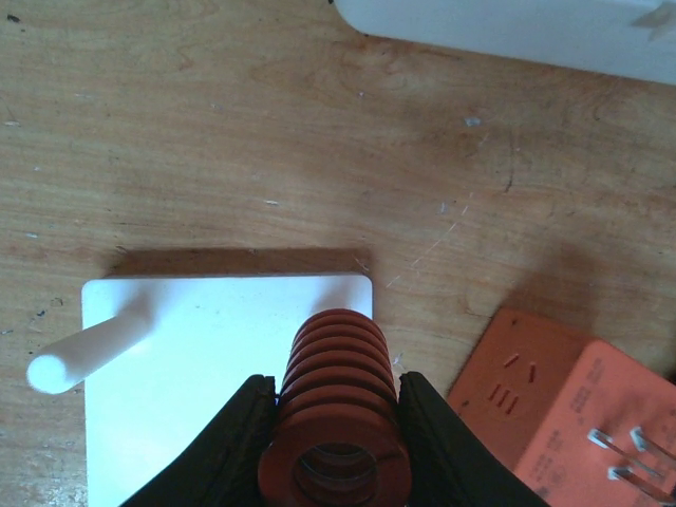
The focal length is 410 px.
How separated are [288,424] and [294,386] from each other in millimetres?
13

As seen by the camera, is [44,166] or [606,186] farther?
[606,186]

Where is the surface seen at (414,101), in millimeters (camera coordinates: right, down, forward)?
(38, -70, 192)

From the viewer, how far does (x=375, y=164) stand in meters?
0.192

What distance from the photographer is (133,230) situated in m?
0.182

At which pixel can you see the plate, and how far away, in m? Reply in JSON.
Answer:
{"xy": [211, 401], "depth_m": 0.172}

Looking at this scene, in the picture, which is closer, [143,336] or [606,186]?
[143,336]

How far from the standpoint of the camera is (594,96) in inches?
7.92

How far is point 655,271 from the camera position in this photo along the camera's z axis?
0.681ft

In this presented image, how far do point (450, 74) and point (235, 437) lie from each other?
0.186m

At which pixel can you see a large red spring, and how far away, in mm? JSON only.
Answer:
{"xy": [338, 423], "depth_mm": 75}

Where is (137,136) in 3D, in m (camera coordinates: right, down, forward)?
(-0.087, -0.051, 0.180)

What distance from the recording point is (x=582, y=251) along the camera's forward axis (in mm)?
203

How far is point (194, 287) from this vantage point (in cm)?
17.0

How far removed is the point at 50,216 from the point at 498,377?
0.205 metres

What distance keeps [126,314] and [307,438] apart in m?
0.118

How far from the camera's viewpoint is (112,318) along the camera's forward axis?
0.513 ft

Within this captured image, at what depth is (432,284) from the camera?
196 mm

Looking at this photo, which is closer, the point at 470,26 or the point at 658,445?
the point at 658,445
